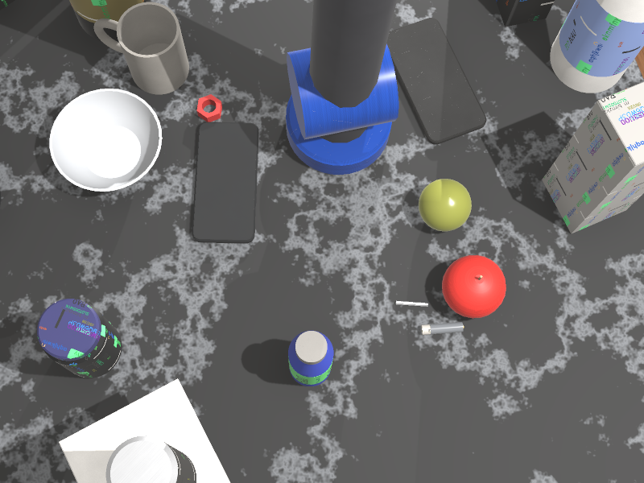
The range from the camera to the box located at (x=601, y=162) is 86 centimeters.
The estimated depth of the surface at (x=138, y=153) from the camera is 101 centimeters.
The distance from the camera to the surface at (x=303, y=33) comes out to 106 centimeters.
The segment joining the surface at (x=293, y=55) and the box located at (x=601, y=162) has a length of 32 centimeters.
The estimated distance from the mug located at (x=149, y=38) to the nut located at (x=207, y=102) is 10 centimeters.
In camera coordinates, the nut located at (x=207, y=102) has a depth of 103 centimeters.
